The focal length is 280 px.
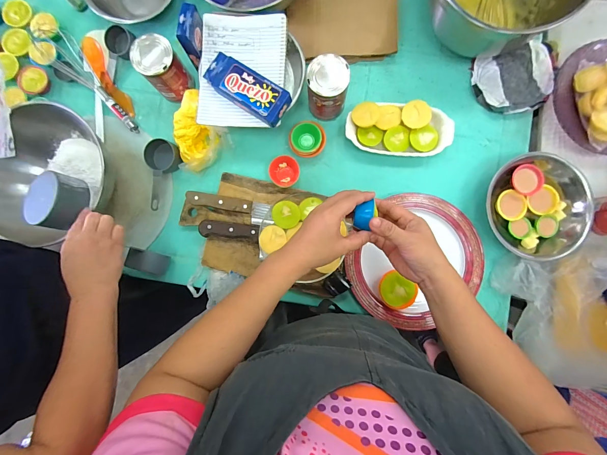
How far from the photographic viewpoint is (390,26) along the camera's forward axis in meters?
0.561

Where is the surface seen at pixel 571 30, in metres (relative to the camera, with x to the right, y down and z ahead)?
(0.524, -0.385, 0.556)

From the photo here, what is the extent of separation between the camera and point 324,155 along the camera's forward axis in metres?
0.576

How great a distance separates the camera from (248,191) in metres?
0.558

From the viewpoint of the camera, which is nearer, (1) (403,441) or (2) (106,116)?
(1) (403,441)

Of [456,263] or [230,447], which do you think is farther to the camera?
[456,263]

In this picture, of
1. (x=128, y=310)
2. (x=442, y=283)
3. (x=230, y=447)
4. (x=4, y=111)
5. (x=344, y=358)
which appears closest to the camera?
(x=230, y=447)

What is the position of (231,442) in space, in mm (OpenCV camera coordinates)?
(-49, 145, 192)

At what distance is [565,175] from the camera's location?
52.3 cm

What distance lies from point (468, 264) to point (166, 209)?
59.8cm

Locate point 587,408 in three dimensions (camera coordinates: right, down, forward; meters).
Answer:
(0.447, 0.285, 0.448)

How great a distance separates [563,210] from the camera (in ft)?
1.720

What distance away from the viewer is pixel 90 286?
1.241 feet

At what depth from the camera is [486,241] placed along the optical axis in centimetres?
54.8

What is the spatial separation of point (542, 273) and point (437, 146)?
0.941 feet

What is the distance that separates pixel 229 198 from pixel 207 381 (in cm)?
32.8

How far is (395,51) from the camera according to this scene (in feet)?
1.858

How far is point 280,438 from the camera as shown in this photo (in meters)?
0.190

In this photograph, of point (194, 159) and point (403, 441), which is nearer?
point (403, 441)

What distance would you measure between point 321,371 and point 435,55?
25.02 inches

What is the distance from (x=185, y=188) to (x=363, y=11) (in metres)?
0.507

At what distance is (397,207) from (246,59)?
374 mm

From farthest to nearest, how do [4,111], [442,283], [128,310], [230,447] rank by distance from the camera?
[128,310], [4,111], [442,283], [230,447]
